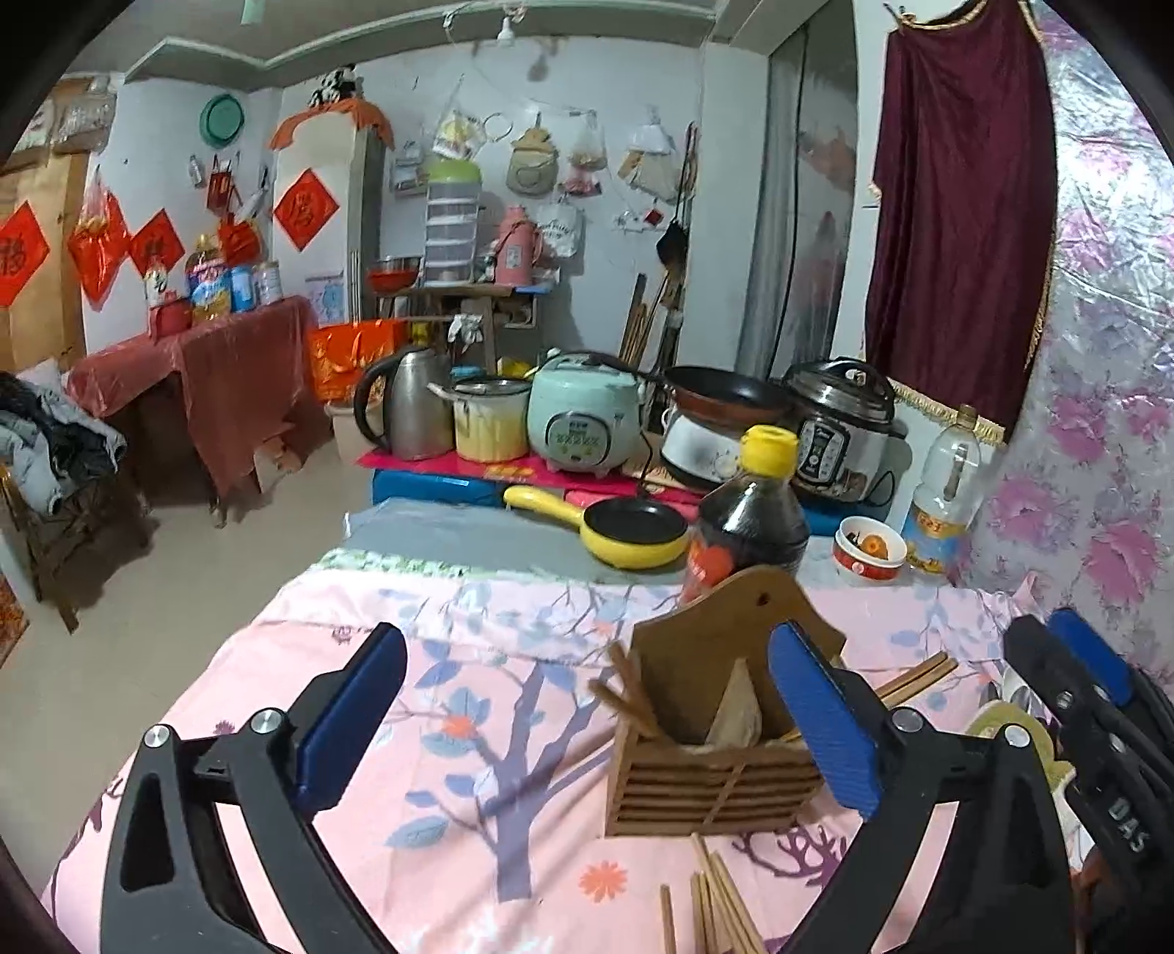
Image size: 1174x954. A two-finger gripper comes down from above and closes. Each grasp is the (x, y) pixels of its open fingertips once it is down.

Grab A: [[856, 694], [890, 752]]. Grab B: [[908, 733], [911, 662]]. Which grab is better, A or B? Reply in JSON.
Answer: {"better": "B", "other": "misses"}

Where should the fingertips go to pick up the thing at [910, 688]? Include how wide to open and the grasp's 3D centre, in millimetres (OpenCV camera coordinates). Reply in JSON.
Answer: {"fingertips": [[905, 664], [914, 727]], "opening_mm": 50, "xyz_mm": [173, 104, 181]}

